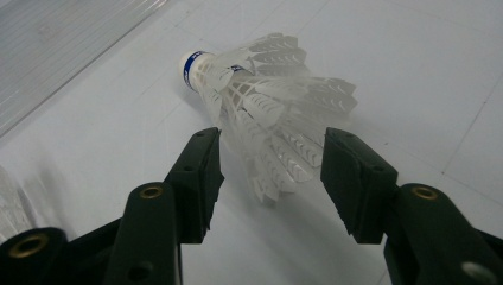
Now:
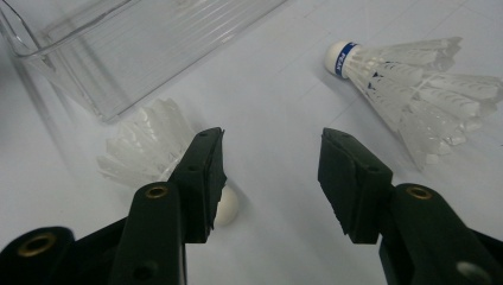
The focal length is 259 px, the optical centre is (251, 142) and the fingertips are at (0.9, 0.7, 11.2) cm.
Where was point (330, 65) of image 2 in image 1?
[184, 81]
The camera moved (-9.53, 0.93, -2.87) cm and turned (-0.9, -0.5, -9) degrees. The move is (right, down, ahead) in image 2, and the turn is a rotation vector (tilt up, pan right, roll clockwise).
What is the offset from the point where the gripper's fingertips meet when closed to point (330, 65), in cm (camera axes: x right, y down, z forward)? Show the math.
Same point in image 1: (184, 81)
Lens distortion: small
Without the rotation = (184, 81) rotated by (0.9, 0.5, 9) degrees = (197, 67)
Parallax in x = 197 - 330 = -133 px
Pixels from centre = 197 - 251 = -54 px
Depth = (focal length * move right - pixels from centre * move ahead) / parallax = (259 * (-9.53) - (-54) * (-2.87)) / (-133) = (-2468.27 - 154.98) / (-133) = -2623.25 / (-133) = 19.7 cm
Right of the camera = (x - centre x) * depth / focal length = (330 - 251) * 19.7 / 259 = 6.0 cm
Down from the camera = (y - centre y) * depth / focal length = (65 - 142) * 19.7 / 259 = -5.9 cm
From the fingertips = (right, down, depth) - fingertips = (6.0, -5.9, 19.7) - (0.9, 0.7, 11.2) = (5.1, -6.6, 8.5) cm
Would the fingertips close on that exact spot? no
